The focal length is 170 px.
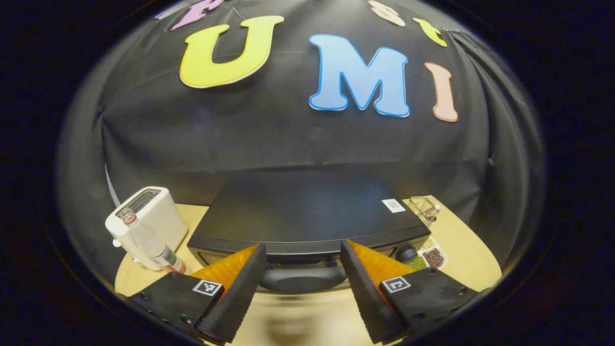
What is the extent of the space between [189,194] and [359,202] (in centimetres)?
59.2

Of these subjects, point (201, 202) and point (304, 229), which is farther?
point (201, 202)

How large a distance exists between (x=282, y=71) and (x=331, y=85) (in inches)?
5.77

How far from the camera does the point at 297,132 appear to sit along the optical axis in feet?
1.510

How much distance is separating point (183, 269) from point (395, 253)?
0.415 m

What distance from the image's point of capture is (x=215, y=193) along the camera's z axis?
0.519 metres

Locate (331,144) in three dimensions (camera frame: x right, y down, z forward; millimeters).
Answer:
(74, -97, 487)

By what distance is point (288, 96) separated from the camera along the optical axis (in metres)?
0.410

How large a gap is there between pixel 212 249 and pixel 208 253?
14mm

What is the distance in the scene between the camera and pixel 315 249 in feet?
0.542

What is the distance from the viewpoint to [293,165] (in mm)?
507

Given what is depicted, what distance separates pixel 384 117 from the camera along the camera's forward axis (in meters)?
0.460

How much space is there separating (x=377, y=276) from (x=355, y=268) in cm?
2.0

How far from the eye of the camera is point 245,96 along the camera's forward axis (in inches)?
15.35

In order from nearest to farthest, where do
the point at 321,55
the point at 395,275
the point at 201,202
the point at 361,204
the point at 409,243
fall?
the point at 395,275 → the point at 409,243 → the point at 361,204 → the point at 321,55 → the point at 201,202

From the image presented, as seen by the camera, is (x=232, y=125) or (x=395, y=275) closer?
(x=395, y=275)

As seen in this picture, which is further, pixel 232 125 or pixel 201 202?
pixel 201 202

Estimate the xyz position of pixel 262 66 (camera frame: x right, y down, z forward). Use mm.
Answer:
(-121, -342, 358)

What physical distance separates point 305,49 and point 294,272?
0.564m

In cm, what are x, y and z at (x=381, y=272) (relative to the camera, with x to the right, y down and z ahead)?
(5.0, 7.4, 8.2)

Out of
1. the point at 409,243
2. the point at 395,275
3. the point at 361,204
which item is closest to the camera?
the point at 395,275

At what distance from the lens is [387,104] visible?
0.443 meters

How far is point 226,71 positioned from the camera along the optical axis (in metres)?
0.341
